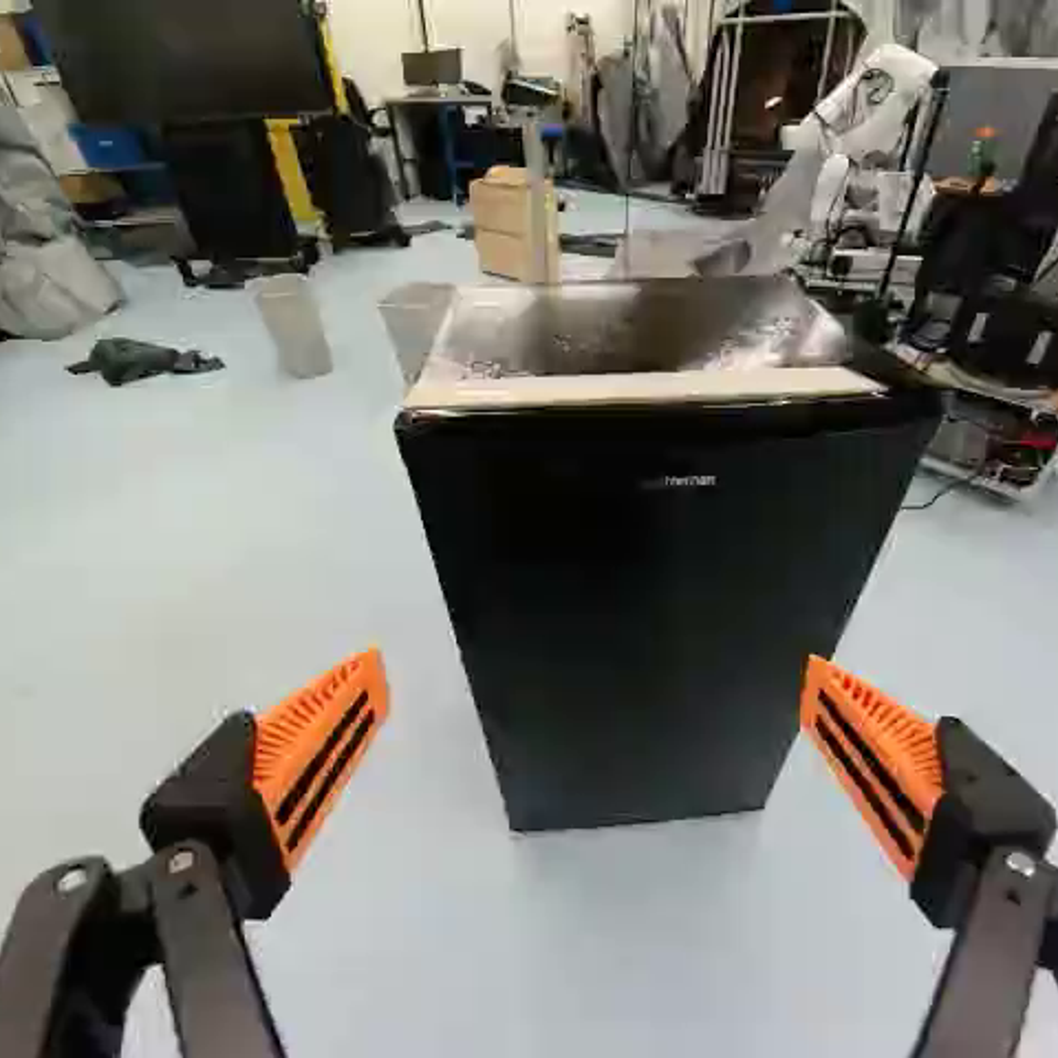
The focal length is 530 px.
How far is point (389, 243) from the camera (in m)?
4.487
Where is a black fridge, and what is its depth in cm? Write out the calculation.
Position in the image: (657, 596)
Edges: (434, 563), (889, 528)
Size in the image = √((889 − 434)² + (563 − 528)²) = 456 px
True size ≈ 46.3 cm
Depth = focal length × true size ÷ size in the image = 530 × 46.3 ÷ 456 = 53.8 cm
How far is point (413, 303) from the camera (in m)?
2.069
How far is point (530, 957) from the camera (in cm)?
81.2
